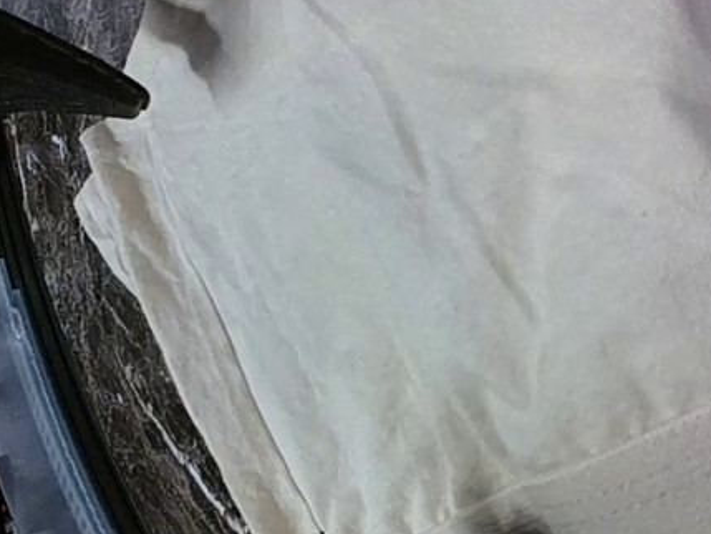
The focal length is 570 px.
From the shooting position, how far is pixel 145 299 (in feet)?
0.550

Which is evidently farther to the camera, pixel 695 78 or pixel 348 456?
pixel 348 456

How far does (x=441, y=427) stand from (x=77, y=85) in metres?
0.113

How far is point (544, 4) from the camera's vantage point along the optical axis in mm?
75

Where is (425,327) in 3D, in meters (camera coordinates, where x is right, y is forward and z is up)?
(0.013, 0.104, -0.011)

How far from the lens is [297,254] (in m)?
0.129

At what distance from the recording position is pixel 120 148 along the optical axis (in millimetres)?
184

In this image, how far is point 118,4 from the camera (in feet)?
0.682

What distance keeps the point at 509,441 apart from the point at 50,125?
0.291 m

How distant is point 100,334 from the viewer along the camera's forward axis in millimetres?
245

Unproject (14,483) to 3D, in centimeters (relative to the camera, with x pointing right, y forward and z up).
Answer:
(-38.3, 52.0, -23.0)

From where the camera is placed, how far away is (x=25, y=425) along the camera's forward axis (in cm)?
39.6

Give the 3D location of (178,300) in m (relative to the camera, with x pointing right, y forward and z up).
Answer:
(-0.052, 0.160, -0.009)

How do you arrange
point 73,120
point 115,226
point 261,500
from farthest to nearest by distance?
point 73,120
point 115,226
point 261,500

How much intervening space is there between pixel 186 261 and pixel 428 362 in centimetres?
8.7

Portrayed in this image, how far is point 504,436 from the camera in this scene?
3.69 inches

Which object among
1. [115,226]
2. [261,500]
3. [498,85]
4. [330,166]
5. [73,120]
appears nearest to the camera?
[498,85]

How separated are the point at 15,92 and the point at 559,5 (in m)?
0.136

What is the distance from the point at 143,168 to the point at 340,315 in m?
0.098

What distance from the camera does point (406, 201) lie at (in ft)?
0.340

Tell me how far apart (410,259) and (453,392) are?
0.026 m

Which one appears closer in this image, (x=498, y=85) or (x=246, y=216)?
(x=498, y=85)

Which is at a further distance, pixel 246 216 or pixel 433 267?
pixel 246 216
